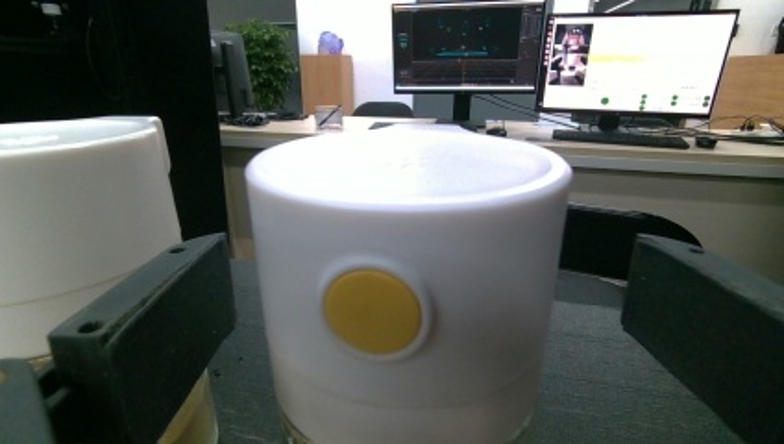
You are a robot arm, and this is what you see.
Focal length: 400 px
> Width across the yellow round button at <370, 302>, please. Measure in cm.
roughly 1.4 cm
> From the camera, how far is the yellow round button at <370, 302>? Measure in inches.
Approximately 2.2 in.
